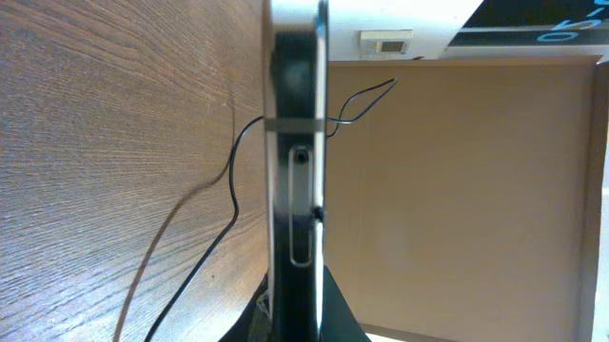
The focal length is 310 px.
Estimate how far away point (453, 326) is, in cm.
87.1
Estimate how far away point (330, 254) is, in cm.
92.7
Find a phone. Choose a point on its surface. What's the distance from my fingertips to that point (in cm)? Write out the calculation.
Where the fingertips would meet: at (301, 280), depth ~ 9.5 cm
Phone: at (295, 19), depth ~ 5.3 cm
Forward = object depth - fingertip depth = 5.3 - 9.5 = -4.2 cm
Right of the fingertips ~ -0.1 cm
Down from the fingertips ~ -6.0 cm
Straight-line distance = sqrt(forward**2 + right**2 + down**2) = sqrt((-4.2)**2 + (-0.1)**2 + (-6.0)**2) = 7.3 cm
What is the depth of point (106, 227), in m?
0.197
